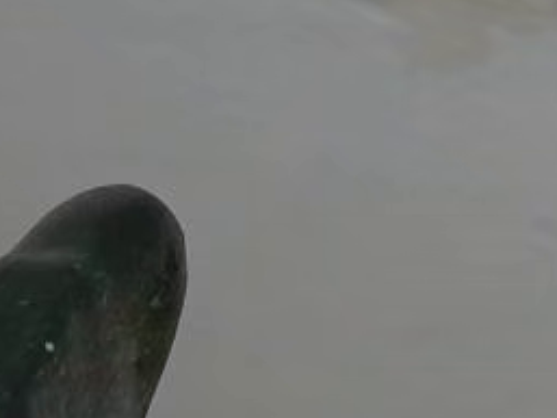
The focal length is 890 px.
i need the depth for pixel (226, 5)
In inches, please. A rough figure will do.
16 inches
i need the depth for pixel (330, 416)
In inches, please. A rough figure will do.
21 inches
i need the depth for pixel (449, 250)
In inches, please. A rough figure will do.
18 inches
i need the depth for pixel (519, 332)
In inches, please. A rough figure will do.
19 inches
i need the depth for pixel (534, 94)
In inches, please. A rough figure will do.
16 inches
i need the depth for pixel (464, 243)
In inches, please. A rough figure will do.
18 inches
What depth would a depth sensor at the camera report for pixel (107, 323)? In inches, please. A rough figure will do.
3 inches
